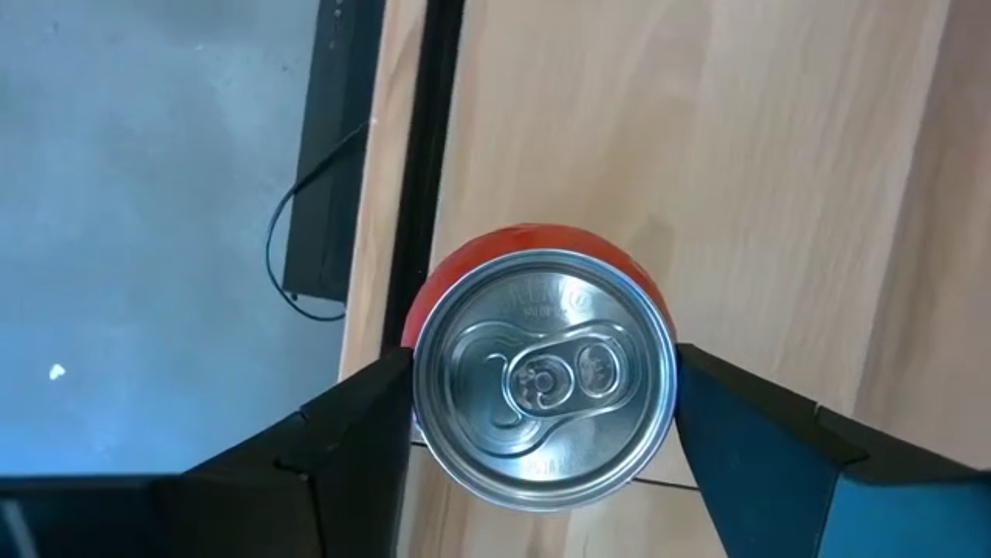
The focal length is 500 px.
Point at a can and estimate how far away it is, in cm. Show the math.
Location: (538, 334)
Opposite edges: (519, 225), (568, 508)
Size in the image = sqrt((568 - 519)^2 + (508 - 225)^2) = 287 px
Actual size: about 5.7 cm
Distance = focal length * actual size / size in the image = 500 * 5.7 / 287 = 9.9 cm
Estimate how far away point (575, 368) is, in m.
0.097
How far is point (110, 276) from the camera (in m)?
1.206
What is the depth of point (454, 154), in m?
0.223
